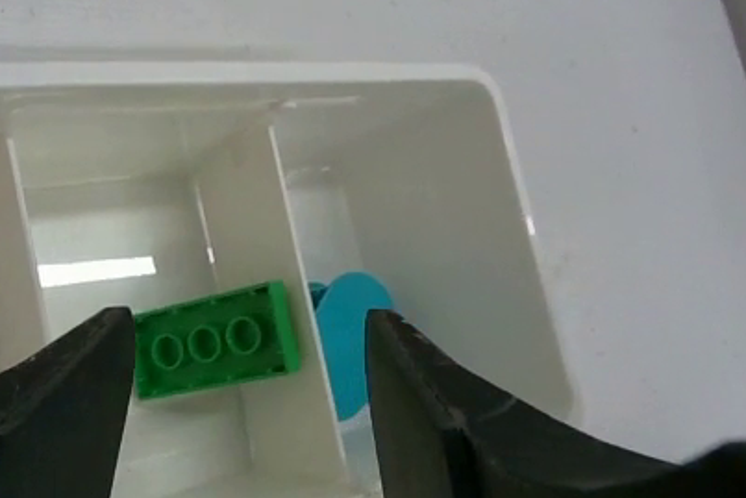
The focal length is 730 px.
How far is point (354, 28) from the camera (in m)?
0.372
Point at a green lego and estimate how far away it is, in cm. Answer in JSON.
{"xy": [228, 337], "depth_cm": 25.2}
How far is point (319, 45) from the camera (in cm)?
35.7
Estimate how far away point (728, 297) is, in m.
0.502
